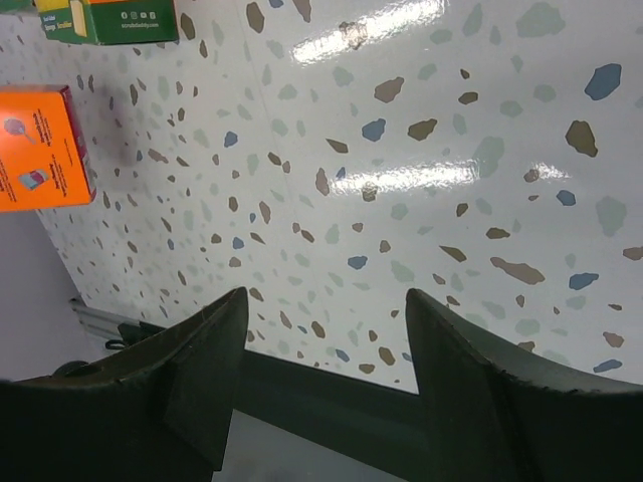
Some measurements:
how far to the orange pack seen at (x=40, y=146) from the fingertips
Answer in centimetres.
33.2 cm.

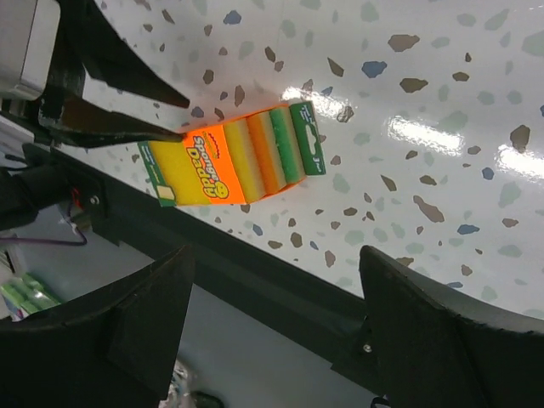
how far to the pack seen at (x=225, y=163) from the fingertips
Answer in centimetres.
14.7 cm.

